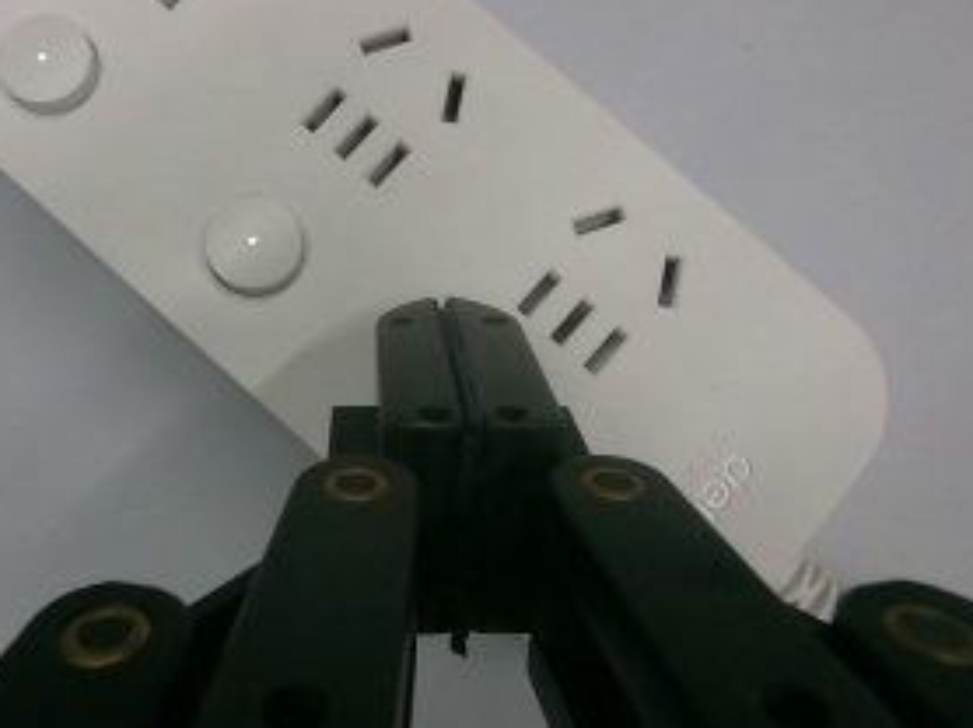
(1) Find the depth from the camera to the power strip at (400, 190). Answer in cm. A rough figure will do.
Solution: 11 cm
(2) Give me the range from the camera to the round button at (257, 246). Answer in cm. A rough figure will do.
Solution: 11 cm
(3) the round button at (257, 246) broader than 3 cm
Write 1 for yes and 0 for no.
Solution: 0
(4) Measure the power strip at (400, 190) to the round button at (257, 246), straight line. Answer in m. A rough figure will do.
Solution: 0.02 m
